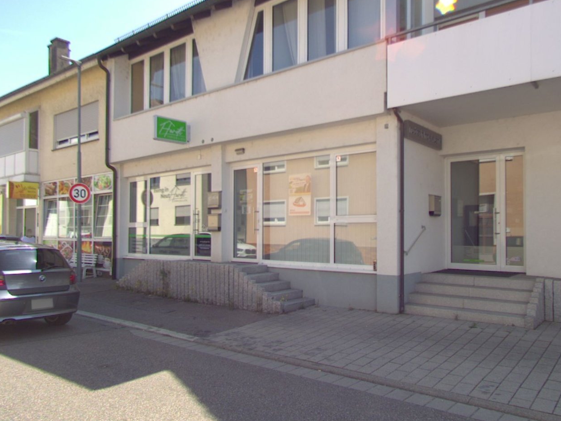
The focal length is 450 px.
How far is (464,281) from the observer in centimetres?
798

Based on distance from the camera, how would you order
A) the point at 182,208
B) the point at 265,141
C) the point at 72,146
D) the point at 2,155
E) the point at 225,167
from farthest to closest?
the point at 182,208
the point at 2,155
the point at 72,146
the point at 225,167
the point at 265,141

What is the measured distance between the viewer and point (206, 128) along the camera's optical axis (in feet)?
35.1

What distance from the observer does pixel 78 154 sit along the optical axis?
15.5 meters

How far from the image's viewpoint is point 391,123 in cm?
791

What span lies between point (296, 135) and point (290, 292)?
3.18 m

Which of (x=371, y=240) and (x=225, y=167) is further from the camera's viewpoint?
(x=225, y=167)

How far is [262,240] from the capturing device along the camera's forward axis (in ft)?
33.2

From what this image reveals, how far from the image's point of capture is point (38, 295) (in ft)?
21.9

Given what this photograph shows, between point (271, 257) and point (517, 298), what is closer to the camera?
point (517, 298)

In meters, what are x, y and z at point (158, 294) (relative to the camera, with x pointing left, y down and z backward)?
(2.84, 1.89, -10.52)

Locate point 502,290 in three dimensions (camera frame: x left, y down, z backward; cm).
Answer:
(-375, 132, -746)

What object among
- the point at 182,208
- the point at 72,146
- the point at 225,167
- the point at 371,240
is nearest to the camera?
the point at 371,240

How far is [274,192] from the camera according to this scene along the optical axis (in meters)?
10.4

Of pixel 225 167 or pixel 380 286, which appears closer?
pixel 380 286

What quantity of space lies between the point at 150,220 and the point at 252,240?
132 inches

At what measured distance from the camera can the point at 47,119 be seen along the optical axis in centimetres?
1712

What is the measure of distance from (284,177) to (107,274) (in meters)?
7.24

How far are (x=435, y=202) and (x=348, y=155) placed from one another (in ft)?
6.34

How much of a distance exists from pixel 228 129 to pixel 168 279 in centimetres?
358

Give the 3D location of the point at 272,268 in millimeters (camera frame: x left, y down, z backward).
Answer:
(171, 1214, -9694)

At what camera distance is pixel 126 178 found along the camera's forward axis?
44.5 feet

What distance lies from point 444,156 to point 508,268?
2.51m
